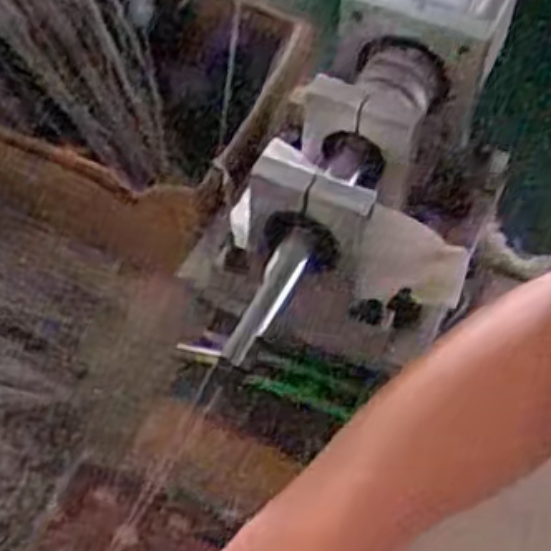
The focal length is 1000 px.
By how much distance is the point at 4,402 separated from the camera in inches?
21.87

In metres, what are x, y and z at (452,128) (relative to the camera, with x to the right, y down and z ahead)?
(0.103, -0.085, 0.583)

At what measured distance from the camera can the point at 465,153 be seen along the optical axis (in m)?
0.60

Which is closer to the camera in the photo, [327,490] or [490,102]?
[327,490]

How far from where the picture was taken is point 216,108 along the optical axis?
73.7 centimetres

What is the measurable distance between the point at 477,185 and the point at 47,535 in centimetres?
32.4

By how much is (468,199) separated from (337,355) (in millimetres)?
143

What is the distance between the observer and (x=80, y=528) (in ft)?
1.60

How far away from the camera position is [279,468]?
1.743 feet

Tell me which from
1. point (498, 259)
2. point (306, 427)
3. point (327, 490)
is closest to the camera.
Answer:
point (327, 490)

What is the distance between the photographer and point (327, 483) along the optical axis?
40.3cm

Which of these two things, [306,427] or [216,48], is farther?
[216,48]

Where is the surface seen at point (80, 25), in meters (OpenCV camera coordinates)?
(-0.136, -0.174, 0.716)

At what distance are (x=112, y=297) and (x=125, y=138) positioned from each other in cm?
17.0

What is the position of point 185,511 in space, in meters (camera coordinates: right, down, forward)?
(-0.045, 0.117, 0.494)

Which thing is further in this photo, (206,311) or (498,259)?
(498,259)

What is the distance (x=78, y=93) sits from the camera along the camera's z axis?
0.71 metres

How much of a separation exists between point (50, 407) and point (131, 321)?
0.234 feet

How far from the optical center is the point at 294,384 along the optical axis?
21.77 inches

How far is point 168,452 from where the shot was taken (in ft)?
1.73

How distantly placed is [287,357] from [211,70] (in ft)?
0.86

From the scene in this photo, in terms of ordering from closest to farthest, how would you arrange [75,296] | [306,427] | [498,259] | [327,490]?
[327,490]
[306,427]
[75,296]
[498,259]

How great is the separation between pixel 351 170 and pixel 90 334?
0.607 ft
